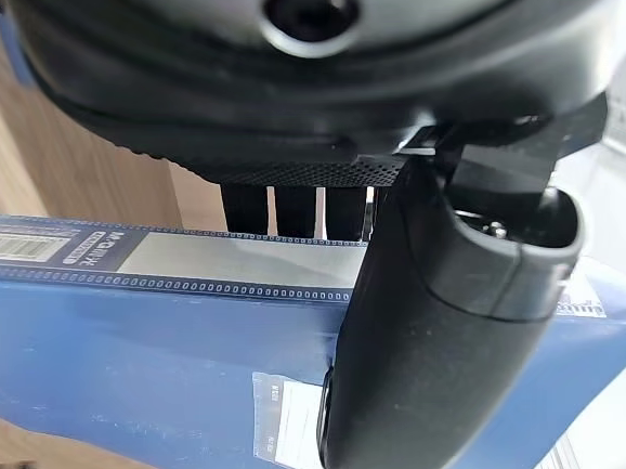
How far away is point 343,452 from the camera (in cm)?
9.1

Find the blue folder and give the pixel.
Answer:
(131, 329)

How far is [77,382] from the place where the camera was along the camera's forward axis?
0.142 m

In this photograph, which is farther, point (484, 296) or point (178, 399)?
point (178, 399)

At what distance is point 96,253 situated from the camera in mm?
117

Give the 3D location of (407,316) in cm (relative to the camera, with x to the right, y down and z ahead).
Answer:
(2.0, 1.7, 6.7)

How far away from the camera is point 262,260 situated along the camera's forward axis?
115 millimetres

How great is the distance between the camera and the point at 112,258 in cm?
11.5

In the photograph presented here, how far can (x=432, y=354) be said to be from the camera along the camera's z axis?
67 mm

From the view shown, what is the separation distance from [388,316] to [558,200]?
0.041 metres

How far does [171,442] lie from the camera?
0.508 ft

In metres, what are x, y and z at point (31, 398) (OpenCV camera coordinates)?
(-0.126, 0.073, 0.152)

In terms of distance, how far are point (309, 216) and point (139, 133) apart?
0.084 m

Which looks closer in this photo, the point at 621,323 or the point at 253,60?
the point at 253,60

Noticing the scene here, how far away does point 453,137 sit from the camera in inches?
2.30

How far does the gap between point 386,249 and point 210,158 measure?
0.041m

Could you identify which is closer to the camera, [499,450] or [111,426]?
[499,450]
